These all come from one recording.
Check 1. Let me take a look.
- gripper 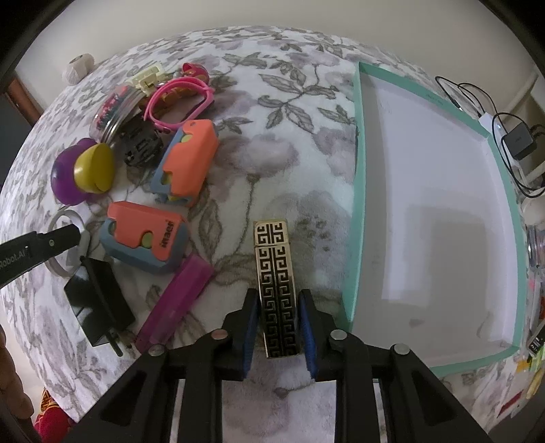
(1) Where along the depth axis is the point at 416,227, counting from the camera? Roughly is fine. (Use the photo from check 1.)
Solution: Estimated at 0.14 metres.
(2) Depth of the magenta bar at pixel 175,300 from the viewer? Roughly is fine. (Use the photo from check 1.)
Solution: Around 0.11 metres.
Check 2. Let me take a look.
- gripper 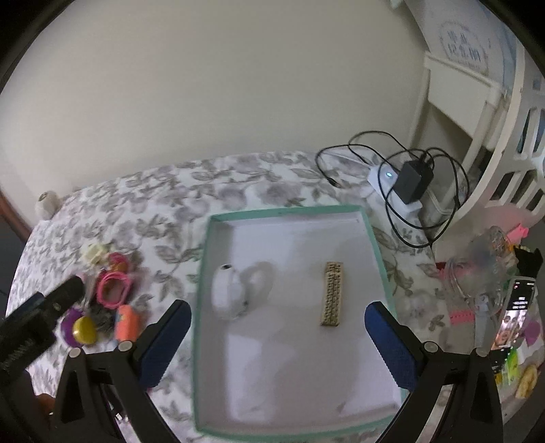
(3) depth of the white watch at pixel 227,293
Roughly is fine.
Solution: Around 0.22 metres.
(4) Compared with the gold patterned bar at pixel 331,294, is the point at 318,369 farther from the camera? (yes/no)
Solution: No.
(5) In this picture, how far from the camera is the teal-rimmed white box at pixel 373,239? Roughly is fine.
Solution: Close to 0.27 metres.
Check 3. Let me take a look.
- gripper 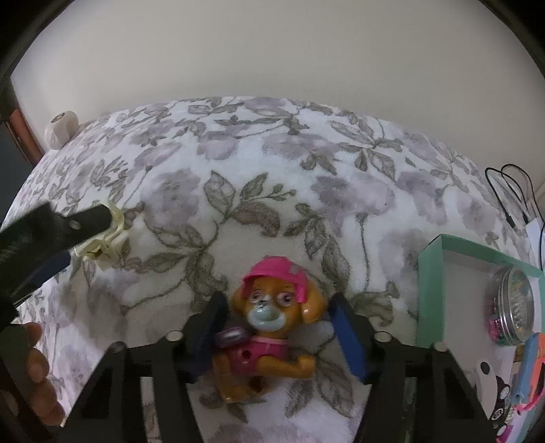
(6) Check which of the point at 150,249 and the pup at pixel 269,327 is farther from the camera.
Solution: That's the point at 150,249.
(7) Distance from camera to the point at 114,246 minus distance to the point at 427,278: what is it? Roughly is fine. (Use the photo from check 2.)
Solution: By about 0.07 metres.
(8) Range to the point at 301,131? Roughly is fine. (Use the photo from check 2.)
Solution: Roughly 0.43 metres.
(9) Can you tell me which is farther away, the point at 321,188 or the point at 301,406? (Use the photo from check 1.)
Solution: The point at 321,188, I'd say.
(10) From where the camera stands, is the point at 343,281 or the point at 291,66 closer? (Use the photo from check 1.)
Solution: It looks like the point at 343,281 is nearer.
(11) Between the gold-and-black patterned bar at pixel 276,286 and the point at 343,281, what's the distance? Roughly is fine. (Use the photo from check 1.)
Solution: It's about 0.05 metres.
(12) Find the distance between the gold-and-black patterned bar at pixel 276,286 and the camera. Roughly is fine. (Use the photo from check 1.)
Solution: About 0.11 metres from the camera.
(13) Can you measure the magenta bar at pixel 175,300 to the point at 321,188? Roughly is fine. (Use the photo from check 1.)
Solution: It comes to 0.12 metres.
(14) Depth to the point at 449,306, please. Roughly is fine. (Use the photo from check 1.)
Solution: Close to 0.12 metres.
